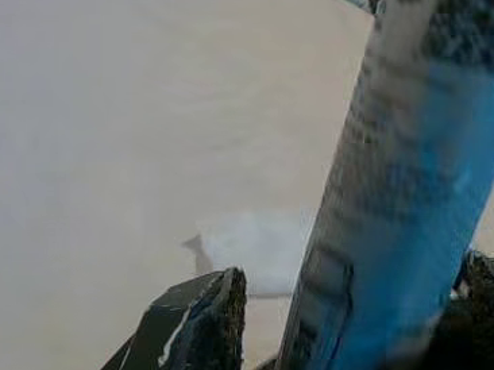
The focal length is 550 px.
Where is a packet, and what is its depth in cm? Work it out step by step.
Location: (435, 135)
Opposite edges: (344, 123), (493, 184)
Apparent size = sqrt((493 - 344)**2 + (184 - 123)**2) = 161 px
Real size ~ 2.2 cm
Distance from the camera = focal length * real size / apparent size = 550 * 2.2 / 161 = 7.5 cm
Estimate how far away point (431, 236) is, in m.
0.077
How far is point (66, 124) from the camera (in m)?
0.420
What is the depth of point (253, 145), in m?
0.461
